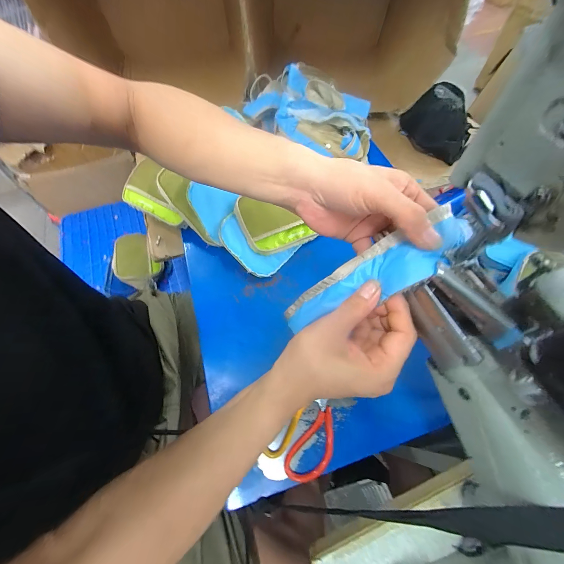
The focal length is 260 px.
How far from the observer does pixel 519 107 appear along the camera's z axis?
116 mm

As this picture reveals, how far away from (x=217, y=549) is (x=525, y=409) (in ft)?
1.542

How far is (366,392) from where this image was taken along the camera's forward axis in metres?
0.209

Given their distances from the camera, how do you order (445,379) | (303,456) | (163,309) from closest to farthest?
1. (445,379)
2. (303,456)
3. (163,309)

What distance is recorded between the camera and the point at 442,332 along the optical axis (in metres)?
0.202

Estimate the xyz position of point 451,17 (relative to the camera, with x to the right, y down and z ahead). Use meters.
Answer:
(0.567, -0.886, 0.860)

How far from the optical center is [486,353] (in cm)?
18.5

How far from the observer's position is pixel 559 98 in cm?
10.3

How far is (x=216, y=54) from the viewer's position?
44.79 inches

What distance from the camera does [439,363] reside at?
0.218 meters

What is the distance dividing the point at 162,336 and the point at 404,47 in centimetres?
135.1

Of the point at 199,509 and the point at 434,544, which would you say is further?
the point at 434,544

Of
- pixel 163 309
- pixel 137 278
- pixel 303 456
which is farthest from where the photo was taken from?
pixel 137 278

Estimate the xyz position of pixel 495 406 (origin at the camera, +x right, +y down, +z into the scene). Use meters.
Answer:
(0.150, 0.088, 0.181)

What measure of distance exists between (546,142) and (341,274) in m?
0.162

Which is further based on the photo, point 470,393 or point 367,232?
point 367,232

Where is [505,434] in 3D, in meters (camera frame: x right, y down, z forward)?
(0.153, 0.104, 0.175)

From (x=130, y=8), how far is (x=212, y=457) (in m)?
1.773

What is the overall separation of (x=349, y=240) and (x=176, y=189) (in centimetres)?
39.1

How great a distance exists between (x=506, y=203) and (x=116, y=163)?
1270mm

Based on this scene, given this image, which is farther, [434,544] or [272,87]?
[272,87]

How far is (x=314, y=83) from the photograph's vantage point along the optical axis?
672mm

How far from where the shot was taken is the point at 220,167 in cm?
26.9
